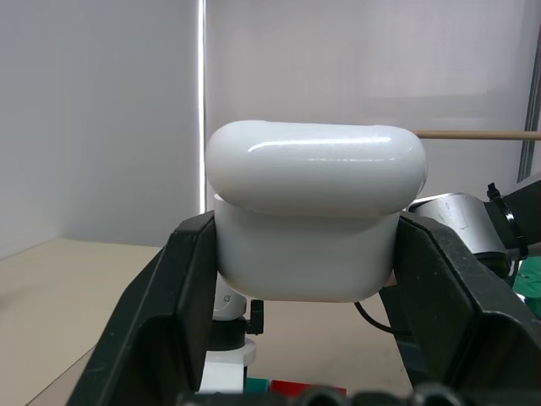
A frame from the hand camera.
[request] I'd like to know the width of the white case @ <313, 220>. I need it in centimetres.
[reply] Best guess: 4.8 centimetres.
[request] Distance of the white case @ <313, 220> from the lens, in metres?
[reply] Maybe 0.085 metres.
